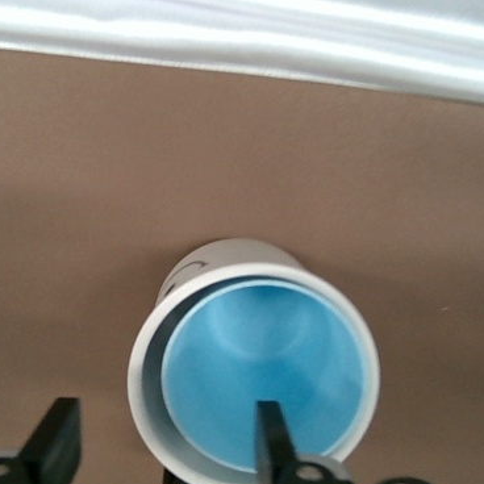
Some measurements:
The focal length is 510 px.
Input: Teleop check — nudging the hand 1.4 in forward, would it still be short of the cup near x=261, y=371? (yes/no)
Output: yes
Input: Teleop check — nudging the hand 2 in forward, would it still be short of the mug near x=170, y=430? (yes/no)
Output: no
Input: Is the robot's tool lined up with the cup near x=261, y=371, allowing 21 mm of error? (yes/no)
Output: no
